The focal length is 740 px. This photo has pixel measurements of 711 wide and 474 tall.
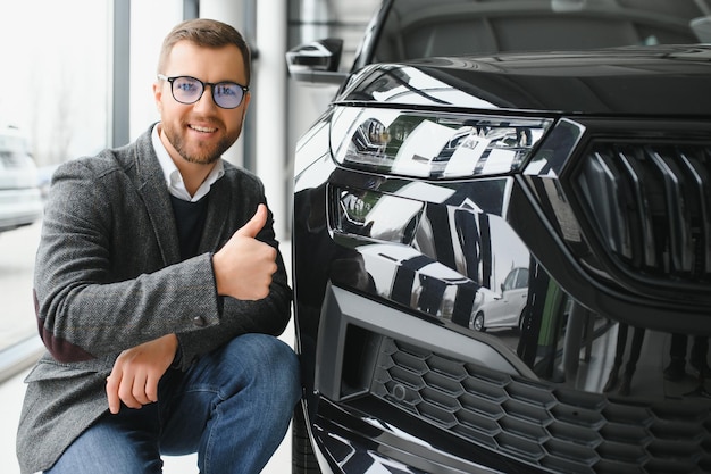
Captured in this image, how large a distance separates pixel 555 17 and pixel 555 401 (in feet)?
4.26

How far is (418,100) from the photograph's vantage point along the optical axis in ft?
3.60

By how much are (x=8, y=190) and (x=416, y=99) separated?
203 cm

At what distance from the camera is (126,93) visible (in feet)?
11.8

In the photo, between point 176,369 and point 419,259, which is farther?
point 176,369

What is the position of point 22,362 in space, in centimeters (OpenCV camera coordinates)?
(-113, 42, 250)

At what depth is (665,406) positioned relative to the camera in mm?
924

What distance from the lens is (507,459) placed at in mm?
1008

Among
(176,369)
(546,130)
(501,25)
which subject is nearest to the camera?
(546,130)

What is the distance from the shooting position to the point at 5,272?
110 inches

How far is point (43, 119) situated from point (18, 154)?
0.29 meters

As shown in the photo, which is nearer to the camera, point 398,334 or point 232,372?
point 398,334

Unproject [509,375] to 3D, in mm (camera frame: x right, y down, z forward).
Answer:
(205, 184, 979)

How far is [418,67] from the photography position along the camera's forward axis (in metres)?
1.19

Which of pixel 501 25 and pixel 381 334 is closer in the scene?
pixel 381 334

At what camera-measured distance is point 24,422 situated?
1277 mm

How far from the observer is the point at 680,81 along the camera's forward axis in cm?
97

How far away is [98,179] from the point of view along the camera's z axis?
1.29 metres

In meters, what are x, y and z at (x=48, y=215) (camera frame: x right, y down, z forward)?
(-0.52, -0.04, 1.25)

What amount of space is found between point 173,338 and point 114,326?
16 cm

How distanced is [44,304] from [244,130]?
5462 millimetres

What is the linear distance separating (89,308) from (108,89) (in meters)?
2.62

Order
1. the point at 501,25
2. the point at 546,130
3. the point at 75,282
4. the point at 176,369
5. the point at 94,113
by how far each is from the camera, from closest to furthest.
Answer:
the point at 546,130 < the point at 75,282 < the point at 176,369 < the point at 501,25 < the point at 94,113
